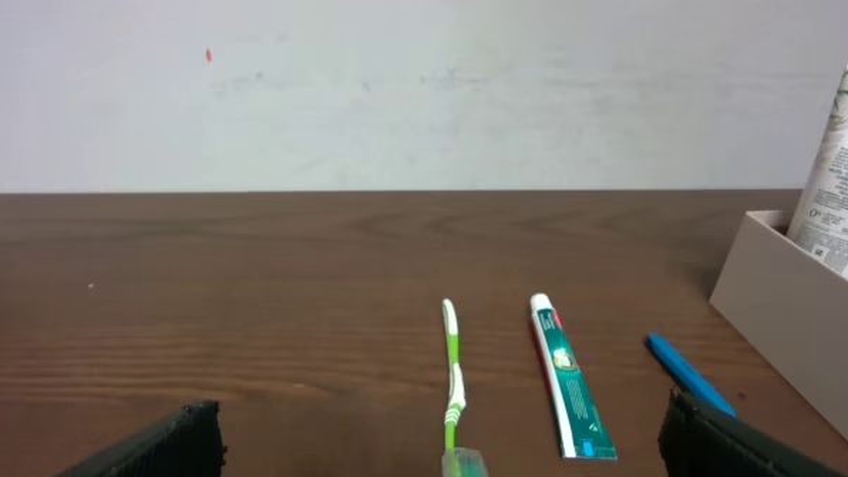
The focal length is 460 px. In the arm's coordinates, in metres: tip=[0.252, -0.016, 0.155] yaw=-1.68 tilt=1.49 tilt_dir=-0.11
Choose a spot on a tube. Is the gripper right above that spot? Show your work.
Tube: pixel (835, 229)
Where the gripper would land: below the image
Error right in the image ≈ 0.286 m
Error up in the image ≈ 0.224 m
Image right, in the arm's axes = (cos(yaw), sin(yaw)) = (cos(-1.68), sin(-1.68)) = (-0.109, -0.994)
Image up, in the arm's axes = (-sin(yaw), cos(yaw)) = (0.994, -0.109)
Move = error right × image right + error up × image up = 0.286 × (-0.109, -0.994) + 0.224 × (0.994, -0.109) = (0.191, -0.309) m
Target = tip + move = (0.252, -0.016) + (0.191, -0.309) = (0.443, -0.325) m
Distance to move = √(0.191² + (-0.309)²) = 0.363 m
Lined up (within 0.02 m)? 0.363 ≥ 0.02, so no
